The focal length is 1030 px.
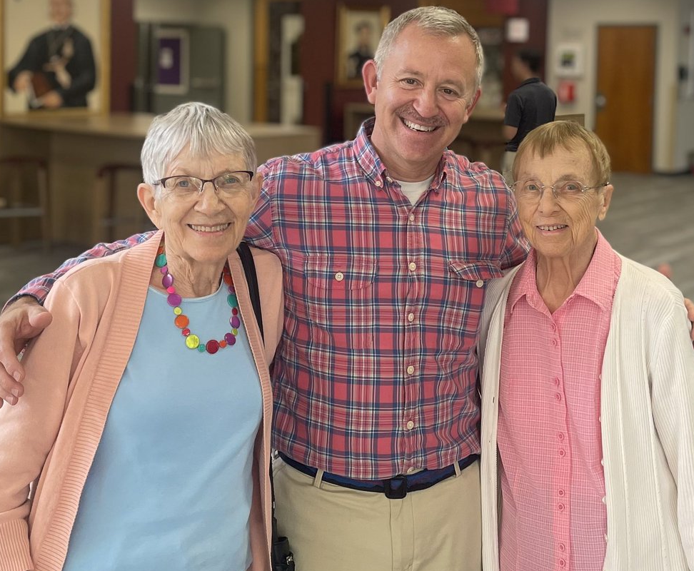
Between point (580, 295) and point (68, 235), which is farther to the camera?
point (68, 235)

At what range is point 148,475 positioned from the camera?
1641 millimetres

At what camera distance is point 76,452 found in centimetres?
162

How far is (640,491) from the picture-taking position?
5.87 feet

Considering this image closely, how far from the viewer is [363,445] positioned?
6.44ft

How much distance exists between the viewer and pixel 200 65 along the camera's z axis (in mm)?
19352

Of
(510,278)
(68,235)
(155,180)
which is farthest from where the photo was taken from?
(68,235)

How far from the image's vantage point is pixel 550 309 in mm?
1885

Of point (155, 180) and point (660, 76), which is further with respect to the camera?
point (660, 76)

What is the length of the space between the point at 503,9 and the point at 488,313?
15768 millimetres

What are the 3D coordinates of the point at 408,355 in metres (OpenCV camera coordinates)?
(0.12, 0.13, 1.97)

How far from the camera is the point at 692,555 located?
1769 mm

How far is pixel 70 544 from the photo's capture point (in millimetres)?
1652

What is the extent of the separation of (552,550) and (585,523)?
0.08m

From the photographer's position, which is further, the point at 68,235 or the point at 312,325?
the point at 68,235

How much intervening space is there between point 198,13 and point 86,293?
63.4ft

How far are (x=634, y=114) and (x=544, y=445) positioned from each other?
637 inches

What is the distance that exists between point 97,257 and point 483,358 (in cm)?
78

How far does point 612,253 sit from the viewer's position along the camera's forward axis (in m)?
1.89

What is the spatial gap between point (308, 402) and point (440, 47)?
28.7 inches

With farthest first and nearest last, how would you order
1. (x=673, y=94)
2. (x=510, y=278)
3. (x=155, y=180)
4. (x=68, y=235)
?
(x=673, y=94)
(x=68, y=235)
(x=510, y=278)
(x=155, y=180)

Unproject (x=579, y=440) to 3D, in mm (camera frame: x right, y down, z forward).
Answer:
(411, 273, 1818)

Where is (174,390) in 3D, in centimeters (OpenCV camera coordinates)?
(-27, 17, 164)
